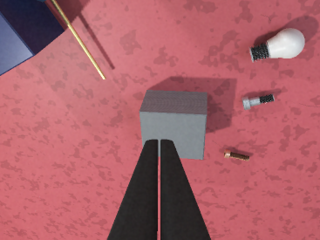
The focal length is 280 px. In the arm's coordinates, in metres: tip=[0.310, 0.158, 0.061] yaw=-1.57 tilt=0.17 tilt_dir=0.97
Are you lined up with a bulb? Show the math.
Bulb: at (280, 45)
Where the gripper would land: (186, 17)
Error right in the image ~ 0.072 m
Error up in the image ~ -0.012 m
Image right, in the arm's axes = (cos(yaw), sin(yaw)) = (cos(-1.57), sin(-1.57)) = (0.001, -1.000)
Image up, in the arm's axes = (-sin(yaw), cos(yaw)) = (1.000, 0.001)
Move = error right * image right + error up * image up = 0.072 * (0.001, -1.000) + (-0.012) * (1.000, 0.001) = (-0.012, -0.072) m
Goal = tip + move = (0.310, 0.158) + (-0.012, -0.072) = (0.298, 0.086) m
Distance to move = sqrt((-0.012)**2 + (-0.072)**2) = 0.073 m
Lined up (within 0.02 m)? 0.073 >= 0.02, so no
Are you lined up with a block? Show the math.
Block: at (175, 120)
Where the gripper would land: (186, 17)
Error right in the image ~ -0.003 m
Error up in the image ~ -0.075 m
Image right, in the arm's axes = (cos(yaw), sin(yaw)) = (cos(-1.57), sin(-1.57)) = (0.001, -1.000)
Image up, in the arm's axes = (-sin(yaw), cos(yaw)) = (1.000, 0.001)
Move = error right * image right + error up * image up = -0.003 * (0.001, -1.000) + (-0.075) * (1.000, 0.001) = (-0.075, 0.003) m
Goal = tip + move = (0.310, 0.158) + (-0.075, 0.003) = (0.235, 0.161) m
Distance to move = sqrt((-0.075)**2 + 0.003**2) = 0.075 m
Lined up (within 0.02 m)? 0.075 >= 0.02, so no
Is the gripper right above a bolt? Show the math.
Bolt: at (256, 100)
Where the gripper would land: (186, 17)
Error right in the image ~ 0.067 m
Error up in the image ~ -0.067 m
Image right, in the arm's axes = (cos(yaw), sin(yaw)) = (cos(-1.57), sin(-1.57)) = (0.001, -1.000)
Image up, in the arm's axes = (-sin(yaw), cos(yaw)) = (1.000, 0.001)
Move = error right * image right + error up * image up = 0.067 * (0.001, -1.000) + (-0.067) * (1.000, 0.001) = (-0.067, -0.067) m
Goal = tip + move = (0.310, 0.158) + (-0.067, -0.067) = (0.243, 0.091) m
Distance to move = sqrt((-0.067)**2 + (-0.067)**2) = 0.095 m
Lined up (within 0.02 m)? 0.095 >= 0.02, so no
